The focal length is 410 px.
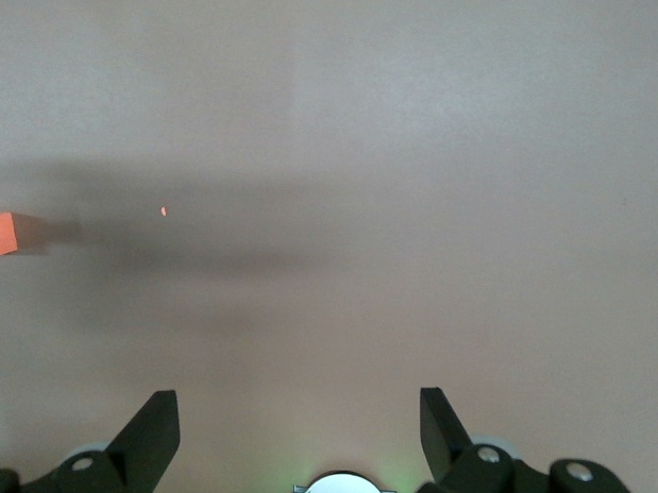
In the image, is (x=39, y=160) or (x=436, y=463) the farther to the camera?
(x=39, y=160)

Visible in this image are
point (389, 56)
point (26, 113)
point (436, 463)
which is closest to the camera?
point (436, 463)

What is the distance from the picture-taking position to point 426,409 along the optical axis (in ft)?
0.463

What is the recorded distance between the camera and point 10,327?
68.9 cm

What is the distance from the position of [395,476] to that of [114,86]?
777 millimetres

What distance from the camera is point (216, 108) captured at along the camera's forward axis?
57.5 centimetres

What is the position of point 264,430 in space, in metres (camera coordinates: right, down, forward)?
(-0.113, 0.322, 0.716)

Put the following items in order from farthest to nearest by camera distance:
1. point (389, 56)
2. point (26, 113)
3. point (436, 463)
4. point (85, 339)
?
1. point (85, 339)
2. point (26, 113)
3. point (389, 56)
4. point (436, 463)

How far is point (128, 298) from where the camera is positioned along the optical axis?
0.662 metres

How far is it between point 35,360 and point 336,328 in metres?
0.527

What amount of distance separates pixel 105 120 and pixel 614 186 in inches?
28.74

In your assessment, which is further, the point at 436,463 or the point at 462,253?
the point at 462,253

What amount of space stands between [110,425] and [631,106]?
0.964m

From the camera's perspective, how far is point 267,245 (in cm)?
62.5

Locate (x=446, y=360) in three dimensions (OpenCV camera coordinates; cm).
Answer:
(18.9, 18.3, 65.9)

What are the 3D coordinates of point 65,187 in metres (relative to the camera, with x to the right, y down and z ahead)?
(-0.401, -0.090, 0.618)

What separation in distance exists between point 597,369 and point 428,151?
17.35 inches

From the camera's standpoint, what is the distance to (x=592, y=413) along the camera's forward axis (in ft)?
2.195

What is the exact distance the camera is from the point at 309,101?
0.565 m

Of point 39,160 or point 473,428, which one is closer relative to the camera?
point 39,160

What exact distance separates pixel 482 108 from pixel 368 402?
0.488 metres

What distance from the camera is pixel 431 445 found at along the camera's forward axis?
0.138 meters

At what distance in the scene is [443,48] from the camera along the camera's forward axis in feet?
1.764
